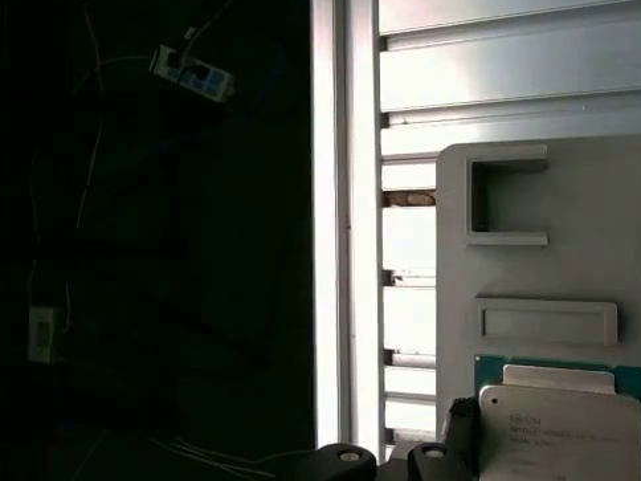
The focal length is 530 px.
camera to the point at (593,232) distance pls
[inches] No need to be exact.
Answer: About 8 inches.
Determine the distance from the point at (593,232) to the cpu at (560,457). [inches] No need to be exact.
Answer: About 4 inches.
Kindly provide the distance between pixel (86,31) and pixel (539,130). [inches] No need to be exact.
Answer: About 53 inches.
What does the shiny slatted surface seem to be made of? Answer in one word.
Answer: Metal
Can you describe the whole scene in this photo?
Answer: A gripper at the bottom of the photo is next to a computer processor with a metal lid, close to a grey plastic tray with raised and recessed shapes. The tray rests on a bright, slatted silver surface. The left side is a dark area below with a power strip and some loose cables.
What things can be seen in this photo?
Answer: There is a processor, a grey tray, a slatted metal surface, a power strip, some cables and part of a black gripper.
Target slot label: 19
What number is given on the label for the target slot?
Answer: The target slot's label gives the number 19.
